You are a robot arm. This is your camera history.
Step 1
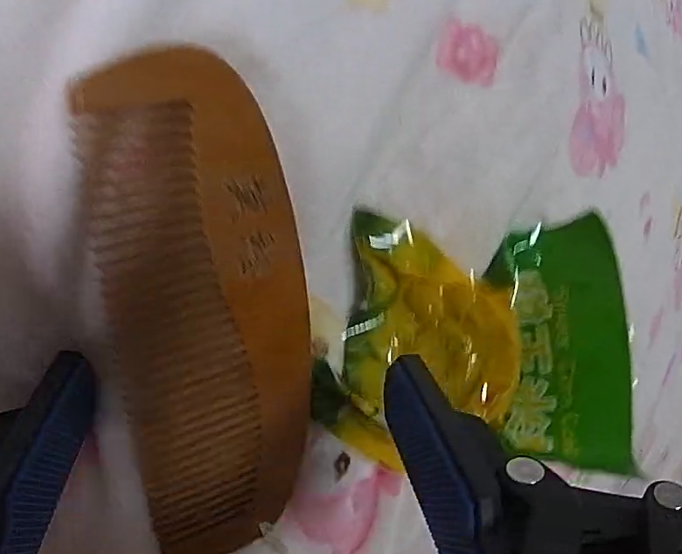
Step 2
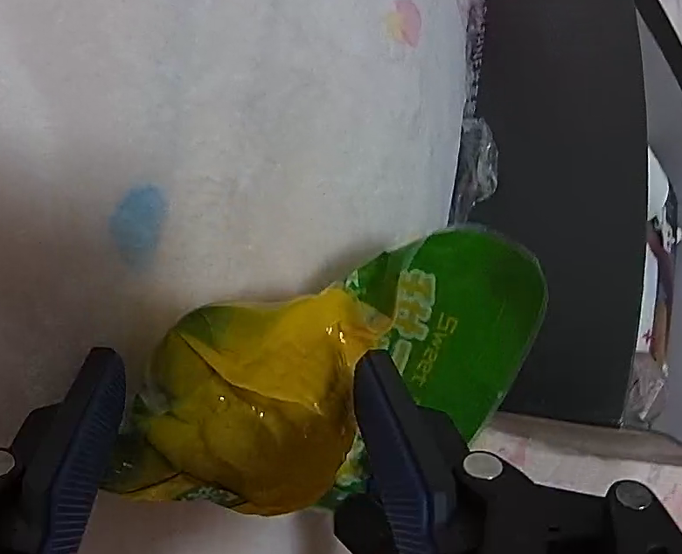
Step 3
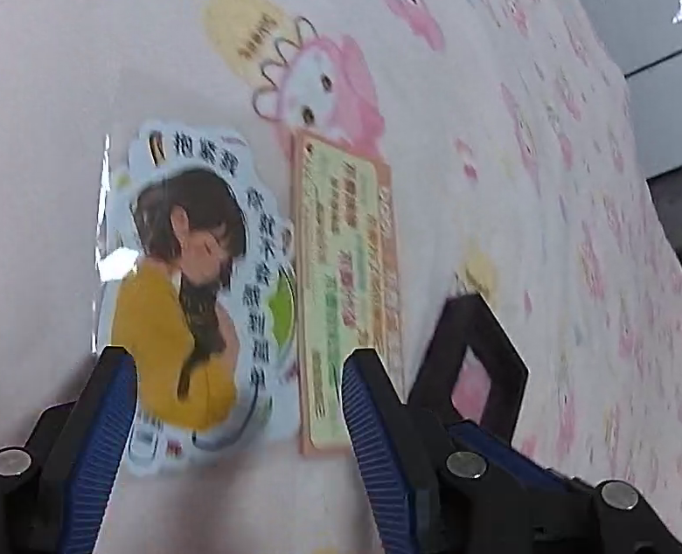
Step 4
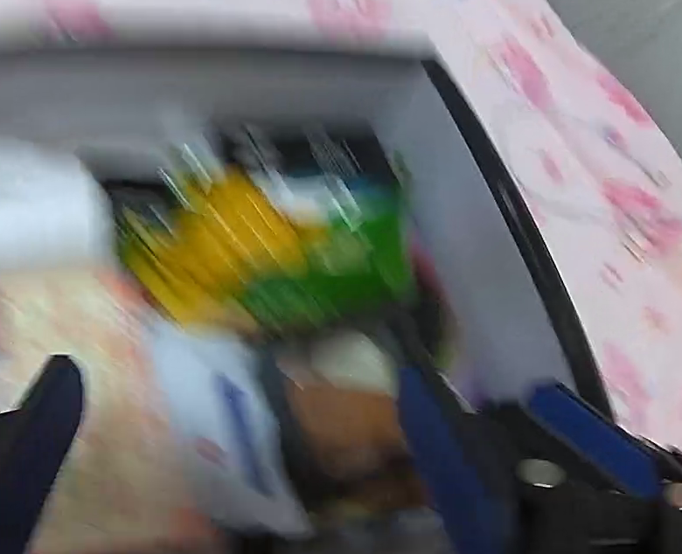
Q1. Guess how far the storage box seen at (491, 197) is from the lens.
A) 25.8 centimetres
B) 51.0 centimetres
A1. A

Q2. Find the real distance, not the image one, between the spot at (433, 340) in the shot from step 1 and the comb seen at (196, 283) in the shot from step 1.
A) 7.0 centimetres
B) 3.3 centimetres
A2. A

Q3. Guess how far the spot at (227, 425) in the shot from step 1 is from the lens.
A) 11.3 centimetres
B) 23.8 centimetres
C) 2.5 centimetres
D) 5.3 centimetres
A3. A

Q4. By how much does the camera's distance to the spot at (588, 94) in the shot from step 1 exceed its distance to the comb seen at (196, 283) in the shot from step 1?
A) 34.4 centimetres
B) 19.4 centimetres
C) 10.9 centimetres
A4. C

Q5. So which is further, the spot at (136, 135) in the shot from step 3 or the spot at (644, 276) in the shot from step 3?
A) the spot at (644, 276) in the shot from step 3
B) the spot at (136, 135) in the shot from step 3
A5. A

